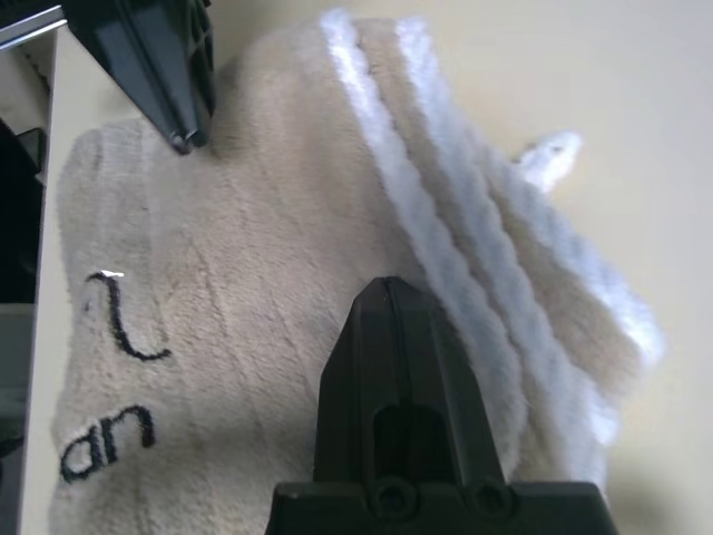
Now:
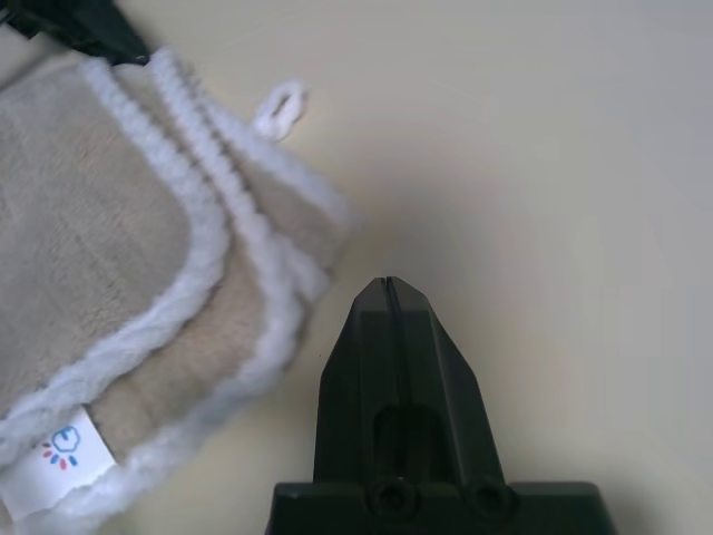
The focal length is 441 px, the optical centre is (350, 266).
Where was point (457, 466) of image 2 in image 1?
on the gripper
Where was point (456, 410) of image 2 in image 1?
on the gripper
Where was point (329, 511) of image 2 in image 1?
on the gripper
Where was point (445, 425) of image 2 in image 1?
on the gripper
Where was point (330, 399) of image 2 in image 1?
on the gripper
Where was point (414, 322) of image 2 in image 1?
on the gripper
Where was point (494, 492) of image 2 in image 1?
on the gripper
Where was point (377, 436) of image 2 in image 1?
on the gripper
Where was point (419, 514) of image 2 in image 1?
on the gripper
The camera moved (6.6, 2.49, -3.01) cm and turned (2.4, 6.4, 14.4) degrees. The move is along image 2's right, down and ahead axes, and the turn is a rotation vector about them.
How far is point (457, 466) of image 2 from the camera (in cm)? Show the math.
Same point in image 1: it moves with the camera, so can't triangulate
Depth ≈ 6.7 cm
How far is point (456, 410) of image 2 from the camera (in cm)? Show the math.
Same point in image 1: it moves with the camera, so can't triangulate
Depth ≈ 7.6 cm
